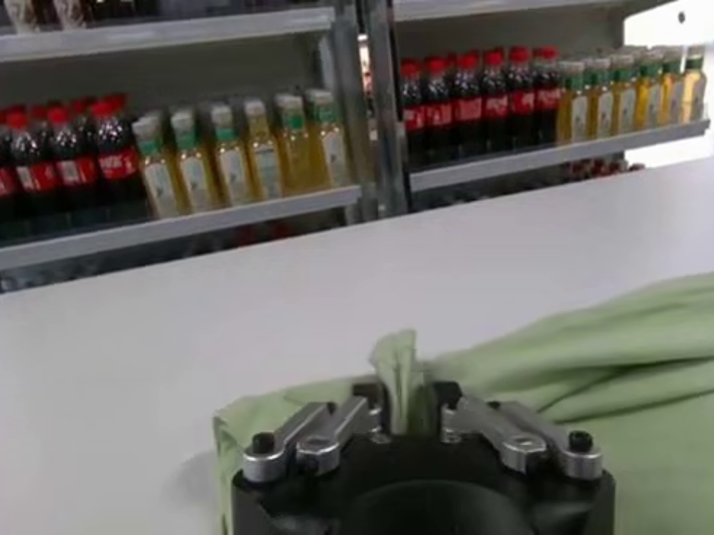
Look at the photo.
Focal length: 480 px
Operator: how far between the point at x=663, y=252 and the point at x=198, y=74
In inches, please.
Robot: Around 45.9 in, point to point.
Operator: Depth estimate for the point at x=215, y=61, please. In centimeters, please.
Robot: Roughly 122.4 cm.
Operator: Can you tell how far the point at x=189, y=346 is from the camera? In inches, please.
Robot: Roughly 13.7 in.
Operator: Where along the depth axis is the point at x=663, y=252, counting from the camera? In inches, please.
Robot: I'd estimate 15.4 in.
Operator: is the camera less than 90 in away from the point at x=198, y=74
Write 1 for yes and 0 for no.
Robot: 1
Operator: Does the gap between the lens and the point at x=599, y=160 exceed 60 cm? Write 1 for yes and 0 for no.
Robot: 1
